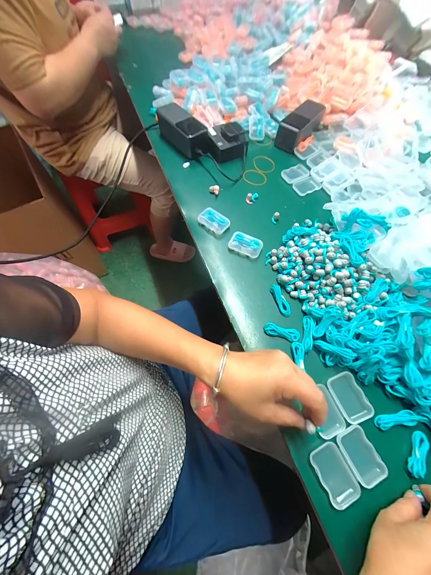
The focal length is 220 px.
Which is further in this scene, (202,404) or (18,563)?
(202,404)

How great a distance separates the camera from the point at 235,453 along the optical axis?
413 millimetres

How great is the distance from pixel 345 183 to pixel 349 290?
0.242 meters

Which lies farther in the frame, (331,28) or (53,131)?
(53,131)

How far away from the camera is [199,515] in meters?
0.332

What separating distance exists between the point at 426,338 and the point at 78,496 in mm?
415

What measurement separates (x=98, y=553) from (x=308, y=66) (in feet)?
3.249

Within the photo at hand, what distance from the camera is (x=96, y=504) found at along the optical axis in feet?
0.665

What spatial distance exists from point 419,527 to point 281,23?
106.4cm

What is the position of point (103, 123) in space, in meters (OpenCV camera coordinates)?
(-0.376, -0.552, 0.728)

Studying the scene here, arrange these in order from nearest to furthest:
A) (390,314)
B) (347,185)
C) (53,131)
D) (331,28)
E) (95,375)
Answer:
(95,375), (390,314), (347,185), (331,28), (53,131)

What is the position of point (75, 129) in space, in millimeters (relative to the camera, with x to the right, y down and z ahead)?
(-447, -503, 691)

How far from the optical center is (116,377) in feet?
0.899

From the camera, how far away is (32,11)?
0.543 m

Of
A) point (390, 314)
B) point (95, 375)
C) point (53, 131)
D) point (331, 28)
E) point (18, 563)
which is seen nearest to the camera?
point (18, 563)

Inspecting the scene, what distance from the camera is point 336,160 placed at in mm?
454

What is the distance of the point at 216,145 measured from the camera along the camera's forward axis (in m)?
0.445

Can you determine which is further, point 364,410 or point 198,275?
point 198,275

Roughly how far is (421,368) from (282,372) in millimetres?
200

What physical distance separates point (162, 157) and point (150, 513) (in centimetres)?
65.4

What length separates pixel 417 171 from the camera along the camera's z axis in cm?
42.3

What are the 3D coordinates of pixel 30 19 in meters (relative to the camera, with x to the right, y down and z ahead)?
(-0.457, -0.660, 0.534)

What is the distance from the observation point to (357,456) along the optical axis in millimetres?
254
